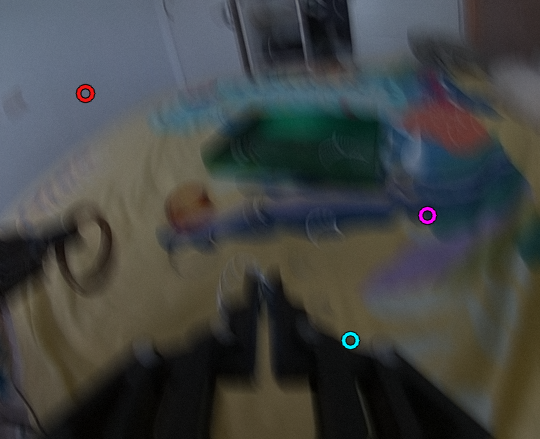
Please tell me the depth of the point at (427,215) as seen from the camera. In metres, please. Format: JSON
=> {"value_m": 0.270}
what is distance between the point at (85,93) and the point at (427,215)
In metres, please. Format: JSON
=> {"value_m": 2.225}
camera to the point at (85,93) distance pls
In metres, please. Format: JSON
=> {"value_m": 1.386}
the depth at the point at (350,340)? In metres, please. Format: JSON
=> {"value_m": 0.193}
